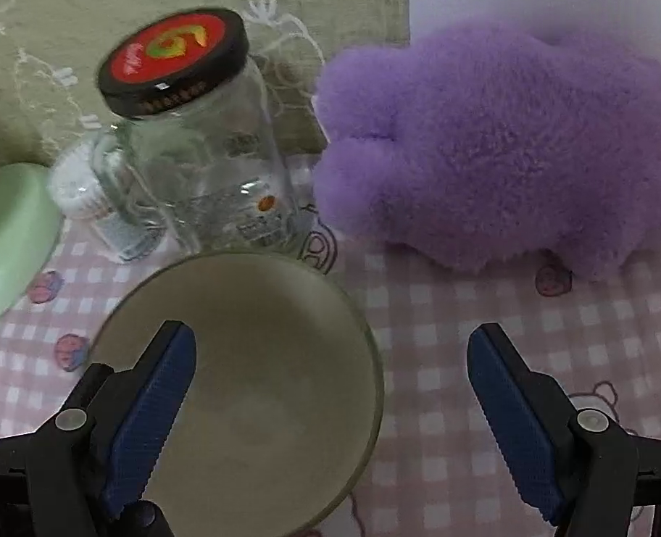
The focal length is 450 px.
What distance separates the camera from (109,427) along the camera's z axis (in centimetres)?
7.5

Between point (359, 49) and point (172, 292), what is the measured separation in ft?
0.533

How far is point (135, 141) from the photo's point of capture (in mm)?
183

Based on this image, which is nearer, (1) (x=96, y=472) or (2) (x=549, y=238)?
(1) (x=96, y=472)

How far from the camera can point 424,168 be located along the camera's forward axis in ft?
0.700

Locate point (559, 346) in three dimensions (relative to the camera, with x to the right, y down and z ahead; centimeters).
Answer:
(12.1, 4.4, 21.4)

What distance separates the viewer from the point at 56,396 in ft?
0.766

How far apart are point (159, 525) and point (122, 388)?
0.031 metres

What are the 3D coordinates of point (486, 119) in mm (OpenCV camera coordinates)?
(73, -67, 189)

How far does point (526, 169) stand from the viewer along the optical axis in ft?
0.623

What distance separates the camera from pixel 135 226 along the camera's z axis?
25.9 centimetres

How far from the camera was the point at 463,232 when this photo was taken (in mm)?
216

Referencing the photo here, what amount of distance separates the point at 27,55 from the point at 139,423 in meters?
0.312

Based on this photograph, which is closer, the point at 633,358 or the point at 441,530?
the point at 441,530

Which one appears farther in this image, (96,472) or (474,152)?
(474,152)

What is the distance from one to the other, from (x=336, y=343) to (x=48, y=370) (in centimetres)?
20.1

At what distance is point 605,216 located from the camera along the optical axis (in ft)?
0.641

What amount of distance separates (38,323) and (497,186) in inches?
11.83

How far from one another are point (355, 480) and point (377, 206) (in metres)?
0.138

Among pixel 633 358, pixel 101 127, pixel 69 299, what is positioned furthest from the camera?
pixel 101 127

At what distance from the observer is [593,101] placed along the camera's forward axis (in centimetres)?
17.5

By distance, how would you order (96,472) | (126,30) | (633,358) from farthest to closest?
(126,30) → (633,358) → (96,472)

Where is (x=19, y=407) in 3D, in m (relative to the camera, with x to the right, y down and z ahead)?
(-0.200, 0.098, 0.231)
